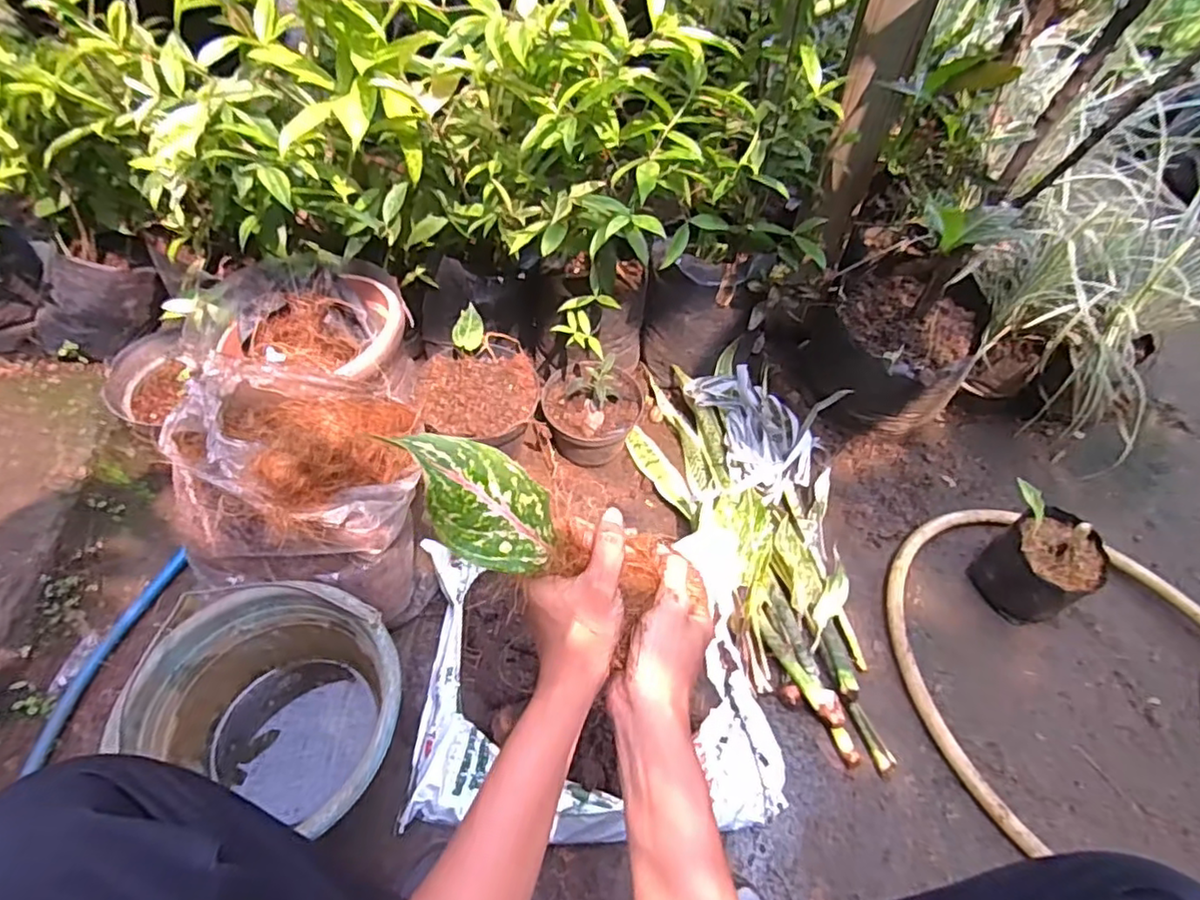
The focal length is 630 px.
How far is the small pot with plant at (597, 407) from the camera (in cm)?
93.5
